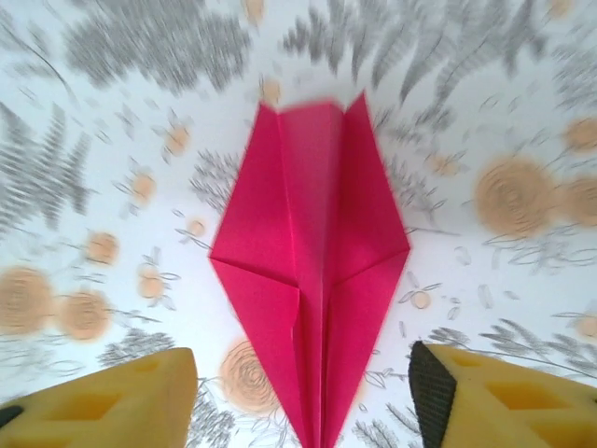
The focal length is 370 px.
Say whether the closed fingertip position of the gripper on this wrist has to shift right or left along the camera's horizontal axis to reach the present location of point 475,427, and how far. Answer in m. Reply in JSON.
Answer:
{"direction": "right", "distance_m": 0.029}

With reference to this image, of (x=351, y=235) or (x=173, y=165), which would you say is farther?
(x=173, y=165)

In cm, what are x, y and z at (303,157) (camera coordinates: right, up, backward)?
(0.1, 3.6, -19.9)

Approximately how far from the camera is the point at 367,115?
20.7cm

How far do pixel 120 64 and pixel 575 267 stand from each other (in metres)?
0.293

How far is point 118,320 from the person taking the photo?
0.681 ft

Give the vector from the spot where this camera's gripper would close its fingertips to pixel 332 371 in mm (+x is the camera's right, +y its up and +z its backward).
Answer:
(15, -39, -89)

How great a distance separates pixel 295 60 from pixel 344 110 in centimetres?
4.5

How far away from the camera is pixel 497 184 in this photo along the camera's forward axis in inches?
8.06

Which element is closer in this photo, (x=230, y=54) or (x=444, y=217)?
(x=444, y=217)

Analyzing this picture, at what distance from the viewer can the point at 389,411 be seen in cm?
19.3

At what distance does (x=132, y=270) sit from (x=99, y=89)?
0.117 meters

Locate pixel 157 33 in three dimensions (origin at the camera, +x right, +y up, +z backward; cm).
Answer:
(-9.2, 12.1, -23.0)

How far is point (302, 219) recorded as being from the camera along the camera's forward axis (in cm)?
19.1

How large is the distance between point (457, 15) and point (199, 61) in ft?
0.527

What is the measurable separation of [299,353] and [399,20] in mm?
203

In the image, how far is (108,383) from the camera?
7.0cm

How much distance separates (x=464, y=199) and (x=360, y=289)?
3.17 inches

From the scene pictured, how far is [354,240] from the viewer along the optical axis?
18.8cm

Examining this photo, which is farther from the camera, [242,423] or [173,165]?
[173,165]

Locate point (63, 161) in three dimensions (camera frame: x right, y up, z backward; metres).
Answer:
(-0.146, 0.039, -0.222)

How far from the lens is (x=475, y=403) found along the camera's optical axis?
63mm

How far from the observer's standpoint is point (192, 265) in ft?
0.686

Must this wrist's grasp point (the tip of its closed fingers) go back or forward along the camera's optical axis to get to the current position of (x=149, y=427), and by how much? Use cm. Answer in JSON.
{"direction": "back", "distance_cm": 2.8}

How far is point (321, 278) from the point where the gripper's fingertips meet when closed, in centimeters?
8.9
